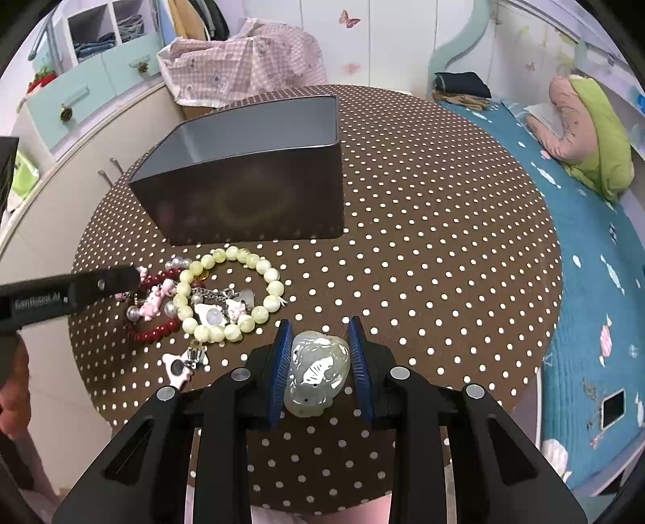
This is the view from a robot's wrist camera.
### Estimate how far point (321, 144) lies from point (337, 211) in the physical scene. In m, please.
0.046 metres

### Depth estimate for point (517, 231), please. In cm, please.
15.5 centimetres

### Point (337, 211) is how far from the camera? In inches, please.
5.9 inches

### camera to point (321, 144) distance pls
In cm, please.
11.2 centimetres

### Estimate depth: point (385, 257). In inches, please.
6.1 inches

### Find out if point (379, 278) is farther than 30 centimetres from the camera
no

